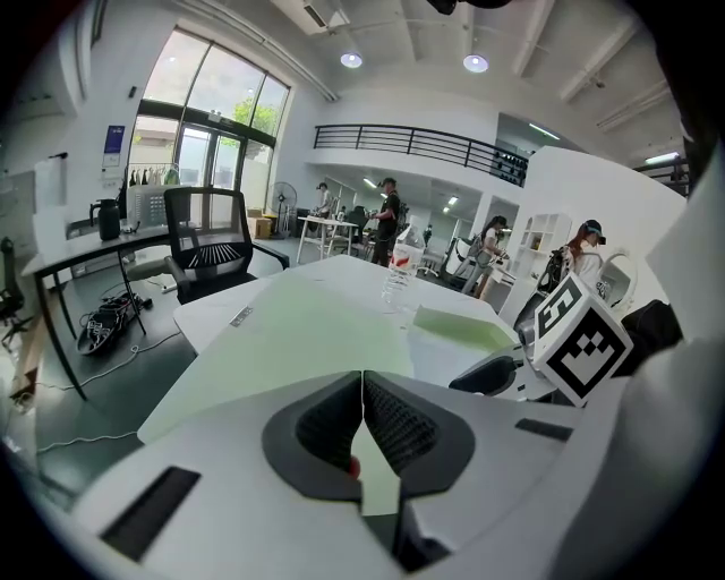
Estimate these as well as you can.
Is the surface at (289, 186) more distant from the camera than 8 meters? nope
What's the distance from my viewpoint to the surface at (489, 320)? 51.5 centimeters
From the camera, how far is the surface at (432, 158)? 394.4 centimeters
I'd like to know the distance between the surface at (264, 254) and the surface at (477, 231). 530.8 centimeters
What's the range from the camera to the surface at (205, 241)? 76.6 centimeters
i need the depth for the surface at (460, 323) 35.2 centimeters
